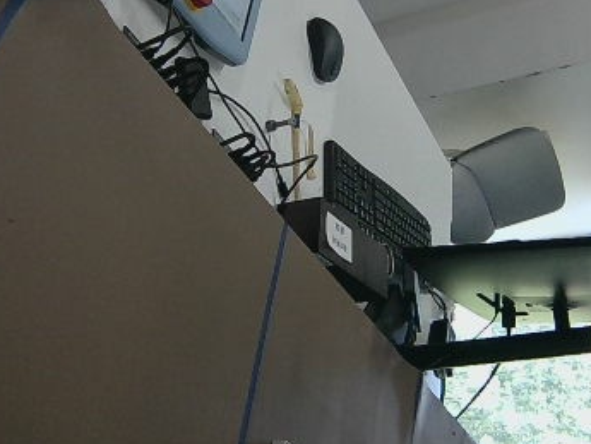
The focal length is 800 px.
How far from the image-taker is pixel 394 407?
3.560 ft

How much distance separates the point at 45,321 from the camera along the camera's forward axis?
0.561 meters

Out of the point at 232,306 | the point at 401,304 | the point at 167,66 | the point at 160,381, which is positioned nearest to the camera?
the point at 160,381

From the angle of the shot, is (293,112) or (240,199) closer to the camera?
(240,199)

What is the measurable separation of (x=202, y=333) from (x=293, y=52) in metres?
0.612

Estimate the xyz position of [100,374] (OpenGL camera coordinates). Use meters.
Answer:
(-0.145, -0.113, -0.602)

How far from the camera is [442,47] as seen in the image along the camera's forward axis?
254.1 centimetres

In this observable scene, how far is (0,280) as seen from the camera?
53.3 centimetres

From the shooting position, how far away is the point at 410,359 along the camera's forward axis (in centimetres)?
131.0

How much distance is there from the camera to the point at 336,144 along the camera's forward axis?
49.68 inches

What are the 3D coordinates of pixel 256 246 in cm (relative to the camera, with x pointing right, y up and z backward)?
(-4.1, -2.4, -82.5)

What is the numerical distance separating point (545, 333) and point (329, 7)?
645 mm

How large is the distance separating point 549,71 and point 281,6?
1.366 metres

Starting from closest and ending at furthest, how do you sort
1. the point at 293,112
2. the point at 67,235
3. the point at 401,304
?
the point at 67,235 < the point at 293,112 < the point at 401,304

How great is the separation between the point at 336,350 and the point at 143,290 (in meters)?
0.355

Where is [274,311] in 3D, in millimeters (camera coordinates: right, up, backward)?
(-21, -93, -841)

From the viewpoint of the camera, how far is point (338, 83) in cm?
134.1

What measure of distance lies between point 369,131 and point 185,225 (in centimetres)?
76.7

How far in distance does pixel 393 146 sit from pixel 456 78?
3.351 ft

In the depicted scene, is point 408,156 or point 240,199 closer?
point 240,199

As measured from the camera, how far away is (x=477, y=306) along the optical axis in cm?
129.7

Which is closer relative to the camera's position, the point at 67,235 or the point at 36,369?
the point at 36,369

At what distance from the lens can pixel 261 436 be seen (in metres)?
0.785
